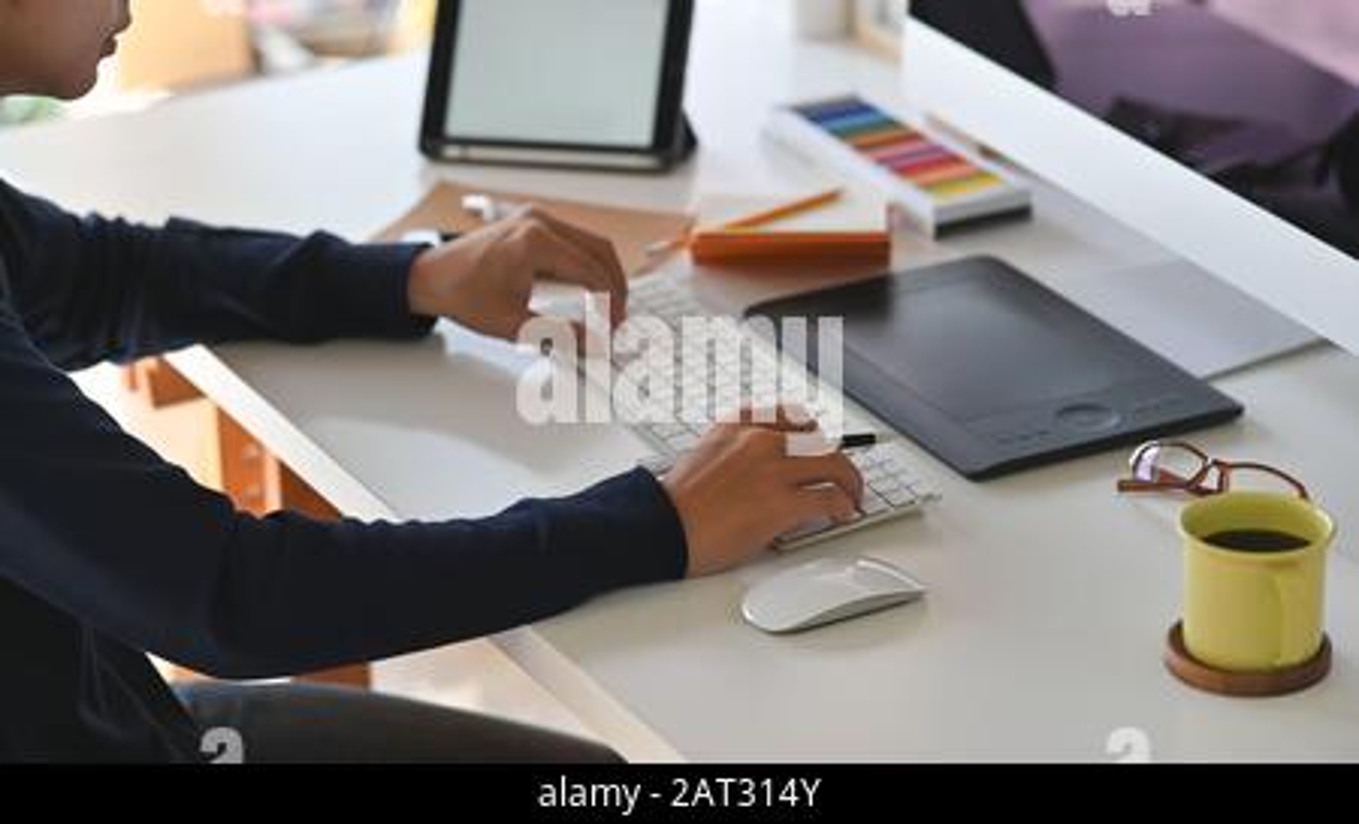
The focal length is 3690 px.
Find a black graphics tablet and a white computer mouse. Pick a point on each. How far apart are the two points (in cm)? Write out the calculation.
Black graphics tablet: pixel (998, 366), depth ≈ 246.2 cm
White computer mouse: pixel (828, 593), depth ≈ 219.7 cm
Gap across the image ≈ 18.5 cm
Depth gap = 246.2 - 219.7 = 26.5 cm
Total distance = √(gap across the image² + depth gap²) = √(18.5² + 26.5²) = 32.3 cm
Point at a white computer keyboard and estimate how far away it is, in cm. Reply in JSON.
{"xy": [762, 390], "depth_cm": 244.8}
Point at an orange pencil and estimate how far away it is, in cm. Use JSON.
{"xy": [753, 221], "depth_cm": 267.5}
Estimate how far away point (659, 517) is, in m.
2.227
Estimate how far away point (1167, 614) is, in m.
2.192
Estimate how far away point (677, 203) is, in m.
2.777
